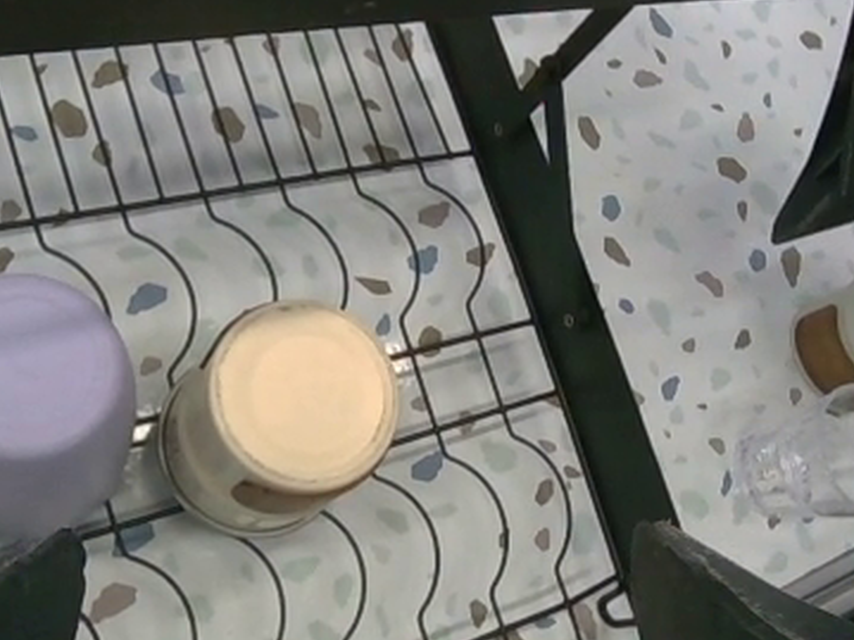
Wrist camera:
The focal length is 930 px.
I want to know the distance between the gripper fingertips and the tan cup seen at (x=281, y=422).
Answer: Around 5.9 inches
